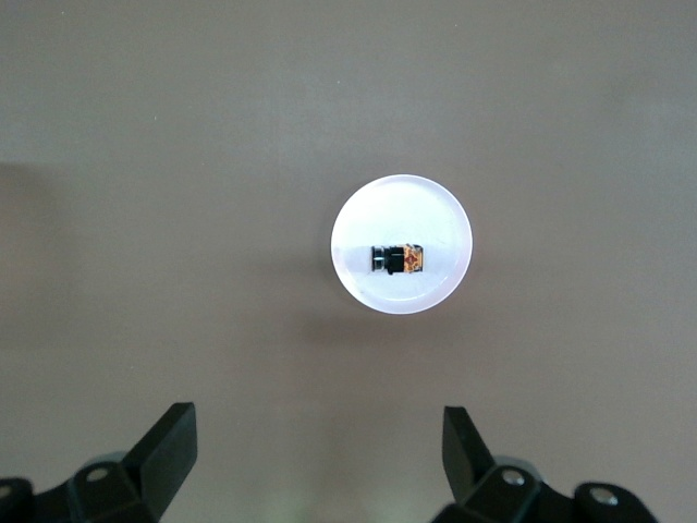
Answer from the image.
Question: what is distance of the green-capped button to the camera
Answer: not in frame

